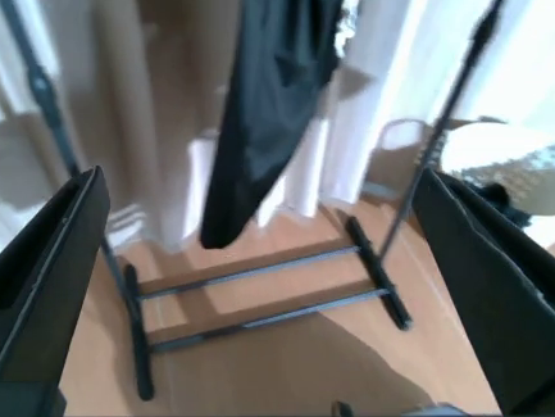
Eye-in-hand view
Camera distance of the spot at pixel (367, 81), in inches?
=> 44.0
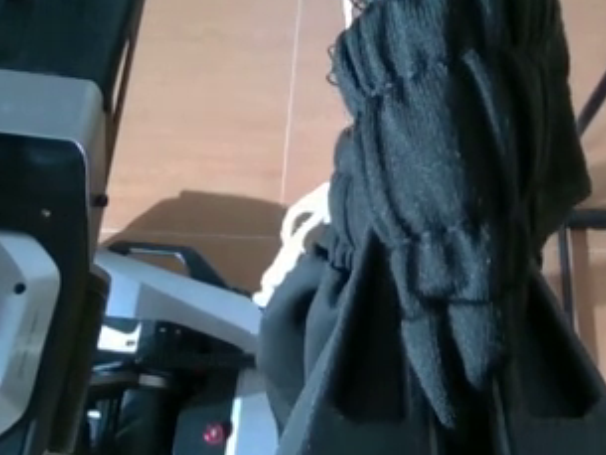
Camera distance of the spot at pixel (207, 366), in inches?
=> 40.3
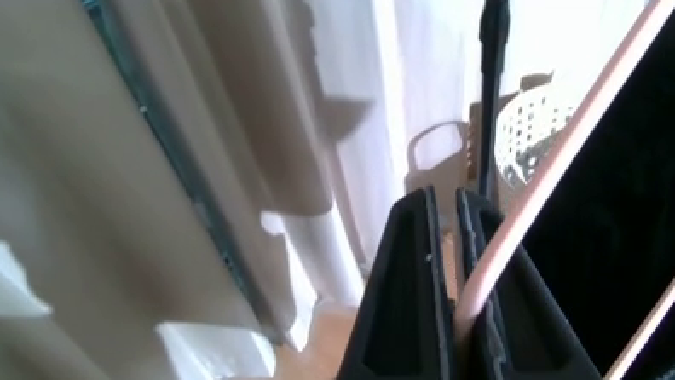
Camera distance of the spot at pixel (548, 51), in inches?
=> 52.5
